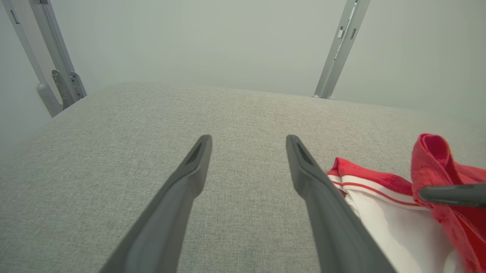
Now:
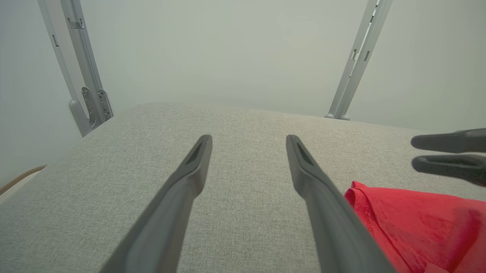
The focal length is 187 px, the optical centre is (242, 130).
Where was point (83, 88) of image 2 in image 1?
[53, 72]
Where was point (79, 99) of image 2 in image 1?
[49, 82]
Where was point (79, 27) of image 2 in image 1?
[43, 2]
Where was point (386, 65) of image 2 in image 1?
[372, 43]
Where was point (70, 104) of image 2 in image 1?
[39, 89]
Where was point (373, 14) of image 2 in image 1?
out of view
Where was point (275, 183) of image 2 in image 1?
[254, 162]
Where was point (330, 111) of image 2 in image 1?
[316, 92]
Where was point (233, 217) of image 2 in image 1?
[207, 199]
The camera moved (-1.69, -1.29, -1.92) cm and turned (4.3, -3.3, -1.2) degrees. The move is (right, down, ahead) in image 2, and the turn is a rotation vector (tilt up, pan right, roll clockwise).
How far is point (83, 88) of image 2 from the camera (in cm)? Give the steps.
Match in image 1: (53, 72)
Lens distortion: too large to triangulate
Depth by eye ~ 71.1 cm
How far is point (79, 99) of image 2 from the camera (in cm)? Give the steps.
Match in image 1: (49, 82)
Lens distortion: too large to triangulate
Depth by eye ~ 69.1 cm
